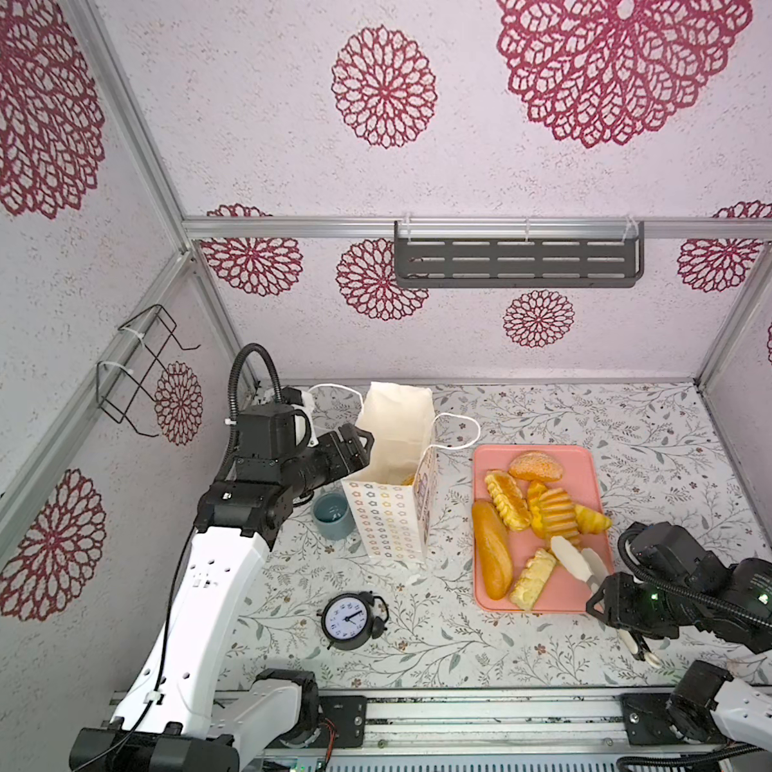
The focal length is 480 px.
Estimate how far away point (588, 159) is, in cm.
87.2
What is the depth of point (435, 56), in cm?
74.9
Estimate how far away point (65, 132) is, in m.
0.685
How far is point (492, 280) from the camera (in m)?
0.953
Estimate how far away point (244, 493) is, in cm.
51.2
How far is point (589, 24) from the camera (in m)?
0.723
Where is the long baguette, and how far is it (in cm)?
(495, 542), 89.8 cm
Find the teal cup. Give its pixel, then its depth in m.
(331, 514), 0.968 m
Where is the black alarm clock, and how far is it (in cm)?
(351, 621), 83.2 cm
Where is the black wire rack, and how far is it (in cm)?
(123, 372), 75.7 cm
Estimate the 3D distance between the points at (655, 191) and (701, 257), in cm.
19.8
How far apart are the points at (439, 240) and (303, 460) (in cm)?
54.7
